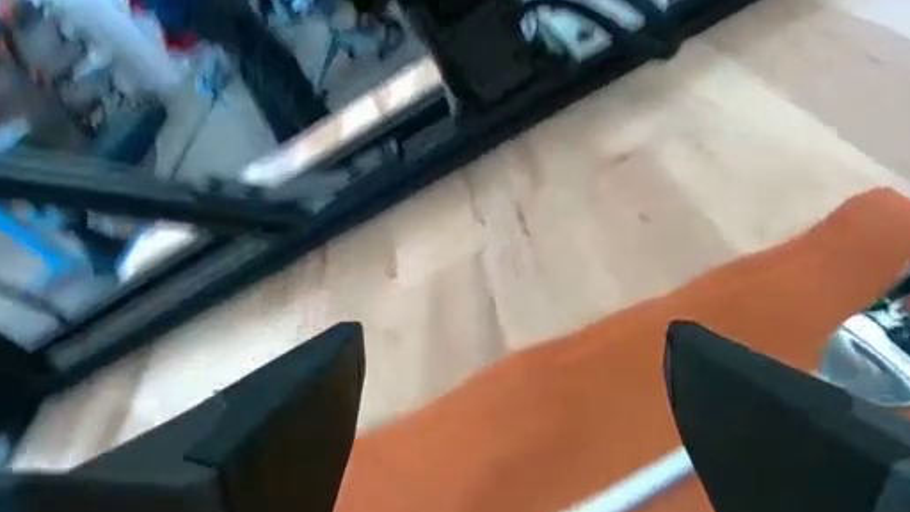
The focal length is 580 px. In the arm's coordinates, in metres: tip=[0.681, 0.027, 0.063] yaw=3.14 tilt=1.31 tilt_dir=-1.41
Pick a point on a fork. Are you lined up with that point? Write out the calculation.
Fork: at (898, 360)
Spot straight below the gripper: (636, 489)
Gap right in the picture: about 0.064 m
Gap up in the picture: about 0.010 m
Picture right, in the arm's axes = (cos(yaw), sin(yaw)) = (cos(3.14), sin(3.14)) = (-1.000, 0.002)
Picture up, in the arm's axes = (-sin(yaw), cos(yaw)) = (-0.002, -1.000)
Move = gap right * picture right + gap up * picture up = 0.064 * (-1.000, 0.002) + 0.010 * (-0.002, -1.000) = (-0.064, -0.010) m
New position = tip + move = (0.681, 0.027) + (-0.064, -0.010) = (0.617, 0.017) m
Length of the move = sqrt((-0.064)^2 + (-0.010)^2) = 0.065 m
Lined up (within 0.02 m)? 0.065 >= 0.02, so no
